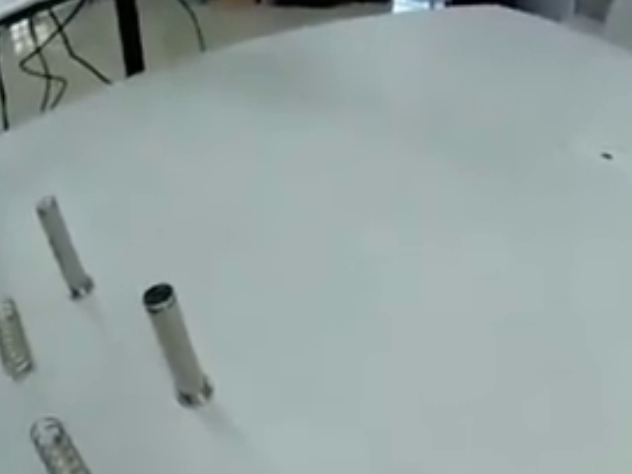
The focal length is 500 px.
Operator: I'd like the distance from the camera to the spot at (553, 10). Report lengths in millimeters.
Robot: 3105 millimetres
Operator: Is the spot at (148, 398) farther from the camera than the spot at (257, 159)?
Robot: no
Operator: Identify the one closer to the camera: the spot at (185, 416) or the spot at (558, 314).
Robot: the spot at (185, 416)
